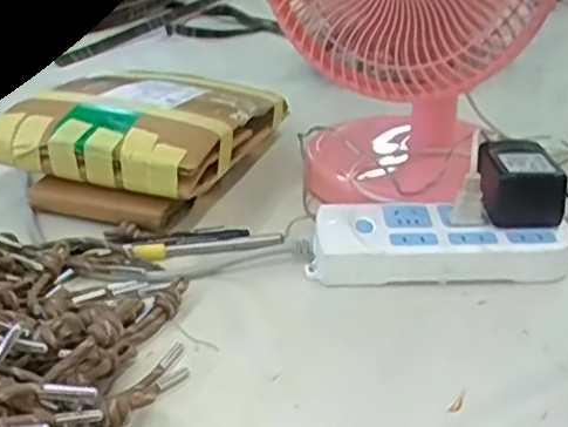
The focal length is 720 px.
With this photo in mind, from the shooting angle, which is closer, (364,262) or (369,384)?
(369,384)

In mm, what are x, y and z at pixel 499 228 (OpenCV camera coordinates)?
(157, 11, 524)

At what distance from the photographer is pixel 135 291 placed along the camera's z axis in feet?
1.65

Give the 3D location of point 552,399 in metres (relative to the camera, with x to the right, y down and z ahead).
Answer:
(0.151, 0.105, 0.405)

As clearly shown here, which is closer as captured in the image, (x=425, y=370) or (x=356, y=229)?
(x=425, y=370)

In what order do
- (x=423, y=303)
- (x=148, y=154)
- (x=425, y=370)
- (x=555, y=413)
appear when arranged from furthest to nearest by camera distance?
1. (x=148, y=154)
2. (x=423, y=303)
3. (x=425, y=370)
4. (x=555, y=413)

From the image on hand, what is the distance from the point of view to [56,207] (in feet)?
1.97

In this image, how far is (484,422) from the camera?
1.295 feet

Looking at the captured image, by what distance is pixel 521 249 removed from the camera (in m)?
0.51

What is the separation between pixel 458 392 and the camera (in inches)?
16.50

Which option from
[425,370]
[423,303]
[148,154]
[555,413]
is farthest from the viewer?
[148,154]

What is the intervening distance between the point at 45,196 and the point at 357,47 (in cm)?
28.2

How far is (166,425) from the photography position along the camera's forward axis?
401 mm

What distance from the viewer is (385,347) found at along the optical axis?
0.46 metres

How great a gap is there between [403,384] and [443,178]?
0.770 ft

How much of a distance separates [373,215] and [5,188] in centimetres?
32.9

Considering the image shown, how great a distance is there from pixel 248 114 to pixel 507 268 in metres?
0.26

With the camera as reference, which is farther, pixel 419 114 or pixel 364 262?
pixel 419 114

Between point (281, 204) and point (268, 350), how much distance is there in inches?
7.49

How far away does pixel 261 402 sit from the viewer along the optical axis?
1.355 ft

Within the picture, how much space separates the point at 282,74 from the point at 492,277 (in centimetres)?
53.6

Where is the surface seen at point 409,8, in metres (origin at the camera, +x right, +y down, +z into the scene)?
(0.095, -0.154, 0.544)

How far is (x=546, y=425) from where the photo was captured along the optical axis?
388 millimetres
